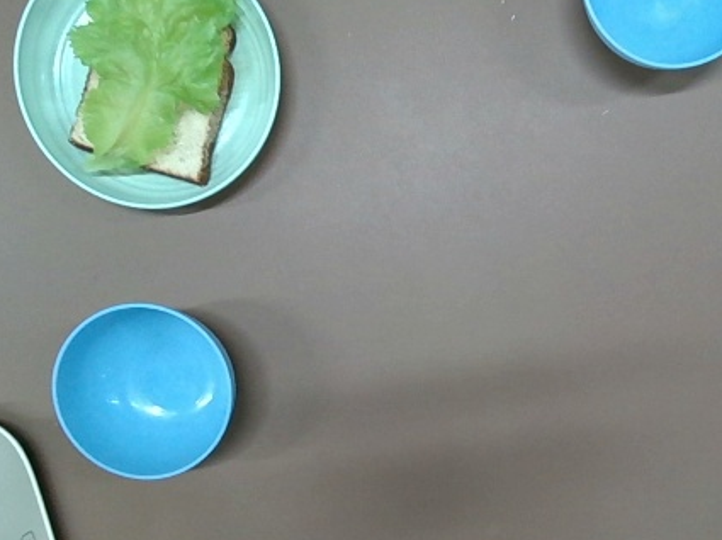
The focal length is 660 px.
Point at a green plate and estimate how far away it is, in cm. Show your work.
Pixel: (50, 77)
Endpoints: (14, 72), (279, 72)
Size in the image = 279 - 14 = 265 px
Real size ≈ 19.5 cm
Distance = focal length * real size / size in the image = 660 * 19.5 / 265 = 48.6 cm
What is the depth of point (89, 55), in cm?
47.2
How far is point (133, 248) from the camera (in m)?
0.53
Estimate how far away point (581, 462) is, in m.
0.55
